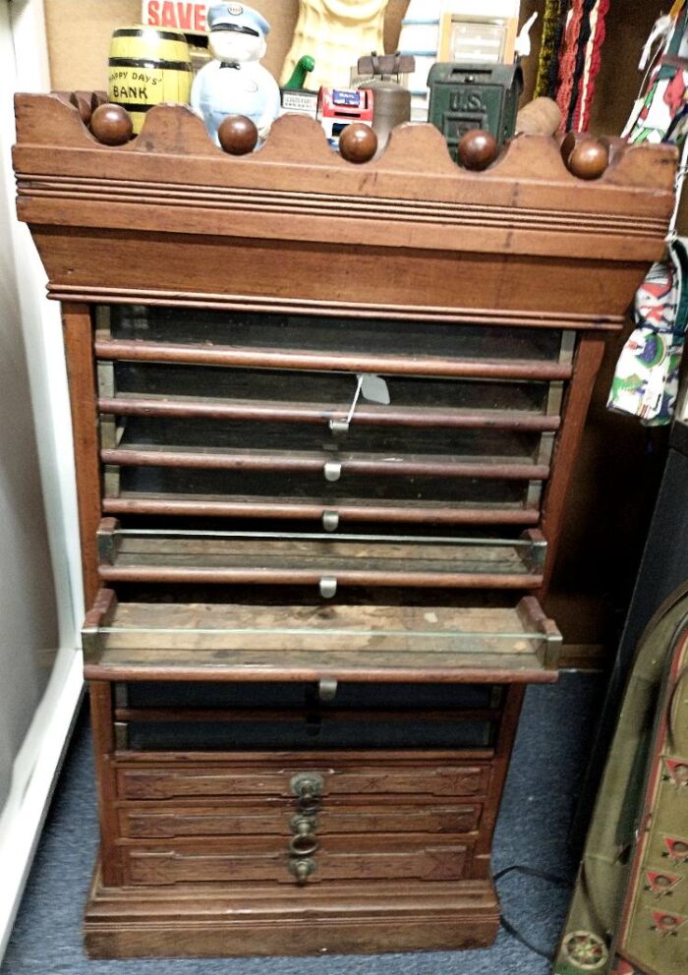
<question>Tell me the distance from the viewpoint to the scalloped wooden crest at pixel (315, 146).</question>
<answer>~1041 mm</answer>
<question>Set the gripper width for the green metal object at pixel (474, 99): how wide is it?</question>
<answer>~89 mm</answer>
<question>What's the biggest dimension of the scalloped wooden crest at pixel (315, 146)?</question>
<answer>~591 mm</answer>
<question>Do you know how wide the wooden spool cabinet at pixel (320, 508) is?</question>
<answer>~500 mm</answer>
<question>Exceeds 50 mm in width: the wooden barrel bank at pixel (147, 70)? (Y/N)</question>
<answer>Y</answer>
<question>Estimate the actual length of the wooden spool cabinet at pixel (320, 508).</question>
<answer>~856 mm</answer>
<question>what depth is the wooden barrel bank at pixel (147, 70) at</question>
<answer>~1111 mm</answer>
